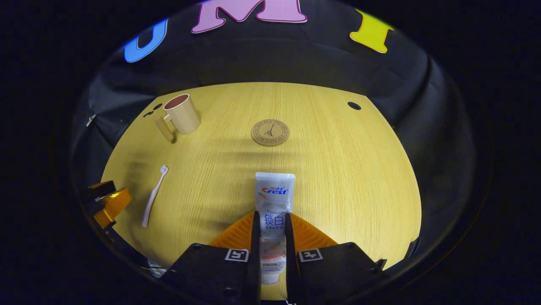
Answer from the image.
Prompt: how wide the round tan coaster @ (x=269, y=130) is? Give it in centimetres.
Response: 9.5 cm.

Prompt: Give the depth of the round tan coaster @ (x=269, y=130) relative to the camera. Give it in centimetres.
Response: 33.8 cm.

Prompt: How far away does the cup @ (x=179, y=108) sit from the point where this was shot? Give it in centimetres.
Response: 25.7 cm.

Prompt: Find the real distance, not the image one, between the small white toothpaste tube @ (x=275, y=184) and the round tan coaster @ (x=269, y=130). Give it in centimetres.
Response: 22.5 cm.

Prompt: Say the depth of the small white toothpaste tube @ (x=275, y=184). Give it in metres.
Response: 0.140 m.

